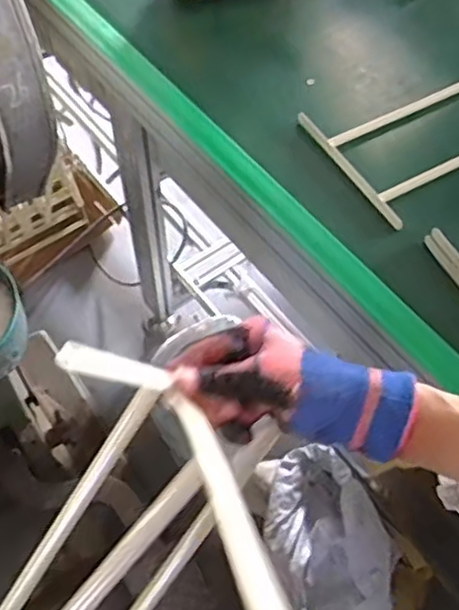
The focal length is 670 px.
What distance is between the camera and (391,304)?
811 mm

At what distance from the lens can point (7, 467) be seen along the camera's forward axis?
4.527ft

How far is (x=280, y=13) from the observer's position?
4.147 ft

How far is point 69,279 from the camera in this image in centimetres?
203.1

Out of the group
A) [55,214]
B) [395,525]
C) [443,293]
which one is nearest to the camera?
[443,293]

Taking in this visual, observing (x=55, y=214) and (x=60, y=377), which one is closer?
(x=60, y=377)

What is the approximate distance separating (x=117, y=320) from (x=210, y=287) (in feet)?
1.093

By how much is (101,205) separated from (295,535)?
4.067 feet

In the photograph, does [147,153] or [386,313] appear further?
[147,153]

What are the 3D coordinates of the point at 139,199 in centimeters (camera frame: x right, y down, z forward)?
(-19.0, -22.4, 140.9)

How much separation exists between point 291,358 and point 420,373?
40.6 cm

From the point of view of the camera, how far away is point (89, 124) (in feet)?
7.770

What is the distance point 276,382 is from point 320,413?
40mm

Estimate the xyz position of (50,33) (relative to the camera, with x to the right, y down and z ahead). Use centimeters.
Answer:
(-36.2, -55.1, 133.6)

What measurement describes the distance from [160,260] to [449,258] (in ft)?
2.969

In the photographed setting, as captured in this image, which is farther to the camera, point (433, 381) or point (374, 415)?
point (433, 381)

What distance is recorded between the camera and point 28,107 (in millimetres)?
853

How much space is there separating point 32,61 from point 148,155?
19.98 inches

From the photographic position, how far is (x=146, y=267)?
1.719 metres

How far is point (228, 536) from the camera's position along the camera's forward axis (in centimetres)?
32.1

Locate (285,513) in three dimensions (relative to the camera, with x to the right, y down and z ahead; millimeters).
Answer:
(119, 439, 1426)

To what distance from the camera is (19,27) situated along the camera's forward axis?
0.767m

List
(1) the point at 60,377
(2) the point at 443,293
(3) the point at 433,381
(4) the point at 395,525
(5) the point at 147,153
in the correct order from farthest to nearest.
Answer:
(1) the point at 60,377, (4) the point at 395,525, (5) the point at 147,153, (2) the point at 443,293, (3) the point at 433,381
